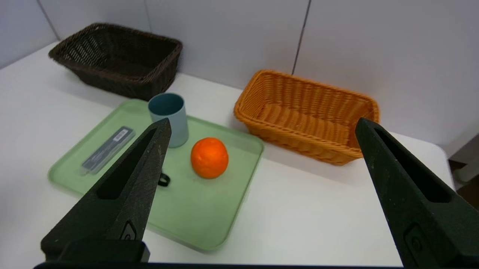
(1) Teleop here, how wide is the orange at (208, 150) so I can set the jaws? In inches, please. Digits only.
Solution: 2.7
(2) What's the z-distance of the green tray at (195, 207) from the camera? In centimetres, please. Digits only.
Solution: 44.5
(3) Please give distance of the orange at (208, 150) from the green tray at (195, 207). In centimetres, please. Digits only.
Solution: 10.8
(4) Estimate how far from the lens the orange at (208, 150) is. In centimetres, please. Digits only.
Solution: 44.4
